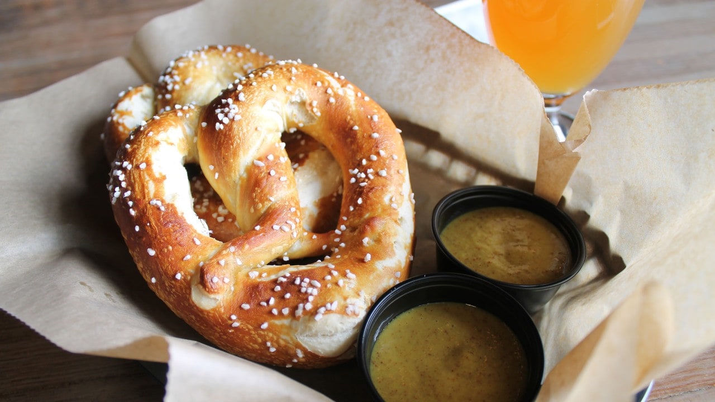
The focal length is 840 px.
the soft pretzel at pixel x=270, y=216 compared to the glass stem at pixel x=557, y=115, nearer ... the soft pretzel
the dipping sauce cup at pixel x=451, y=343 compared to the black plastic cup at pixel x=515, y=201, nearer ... the dipping sauce cup
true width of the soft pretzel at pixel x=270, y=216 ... 11.8 cm
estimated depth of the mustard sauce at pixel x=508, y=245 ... 36.2 cm
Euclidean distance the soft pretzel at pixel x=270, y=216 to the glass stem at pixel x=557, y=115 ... 20.2 cm
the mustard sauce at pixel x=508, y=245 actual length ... 5.7 cm
